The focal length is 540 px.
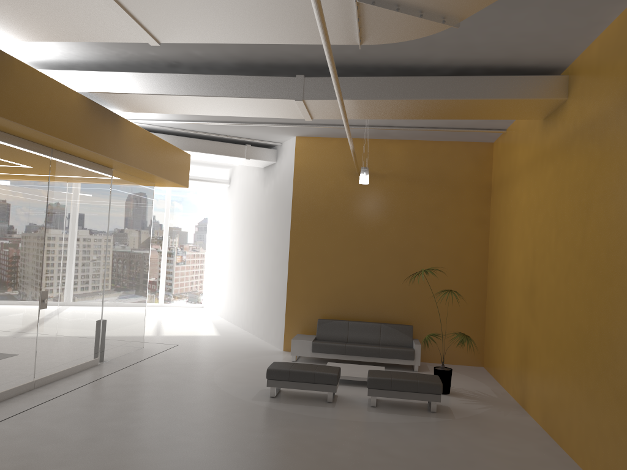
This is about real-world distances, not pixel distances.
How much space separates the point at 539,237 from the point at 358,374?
3500 mm

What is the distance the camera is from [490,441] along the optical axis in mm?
6252

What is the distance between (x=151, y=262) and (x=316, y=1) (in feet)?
50.9

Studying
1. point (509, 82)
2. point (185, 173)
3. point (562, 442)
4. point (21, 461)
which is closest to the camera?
point (21, 461)

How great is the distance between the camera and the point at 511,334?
869 cm

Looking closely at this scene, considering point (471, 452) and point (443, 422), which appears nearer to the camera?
point (471, 452)

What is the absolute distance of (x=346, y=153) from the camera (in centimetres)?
1129

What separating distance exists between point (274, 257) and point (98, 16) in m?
7.68

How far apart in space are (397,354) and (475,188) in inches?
146

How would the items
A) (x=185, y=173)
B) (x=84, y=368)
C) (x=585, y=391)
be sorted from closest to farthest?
(x=585, y=391), (x=84, y=368), (x=185, y=173)

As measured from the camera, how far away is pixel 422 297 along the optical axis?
10974 mm

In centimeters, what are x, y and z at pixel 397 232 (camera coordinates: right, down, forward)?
(171, -4, 1110)

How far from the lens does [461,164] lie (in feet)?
36.1

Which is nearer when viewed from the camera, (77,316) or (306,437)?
(306,437)

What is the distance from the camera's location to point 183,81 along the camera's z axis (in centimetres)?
718

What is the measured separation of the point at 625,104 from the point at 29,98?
6219 millimetres

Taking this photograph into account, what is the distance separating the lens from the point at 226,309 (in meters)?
15.7

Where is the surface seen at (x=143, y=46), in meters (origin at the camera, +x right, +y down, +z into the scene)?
(-2.12, -2.35, 6.78)

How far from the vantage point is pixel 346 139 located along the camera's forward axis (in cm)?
1131

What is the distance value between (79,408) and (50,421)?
1.77 ft

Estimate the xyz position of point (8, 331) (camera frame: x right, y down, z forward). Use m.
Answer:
(-3.81, 1.21, 6.78)

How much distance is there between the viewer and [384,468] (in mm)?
5265

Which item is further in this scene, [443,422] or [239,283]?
[239,283]
